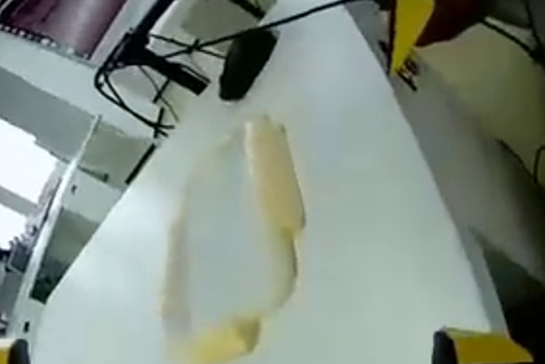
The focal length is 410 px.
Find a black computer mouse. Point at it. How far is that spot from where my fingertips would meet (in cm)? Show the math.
Where the fingertips would meet: at (217, 309), depth ≈ 12.4 cm
Black computer mouse: at (251, 49), depth ≈ 44.3 cm
Forward = object depth - fingertip depth = 44.3 - 12.4 = 31.9 cm
Right of the fingertips ≈ 3.1 cm
Down from the fingertips ≈ -16.6 cm
Total distance = √(forward² + right² + down²) = √(31.9² + 3.1² + (-16.6)²) = 36.1 cm
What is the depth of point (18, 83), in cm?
395.2
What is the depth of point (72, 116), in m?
4.185
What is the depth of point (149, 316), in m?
0.394
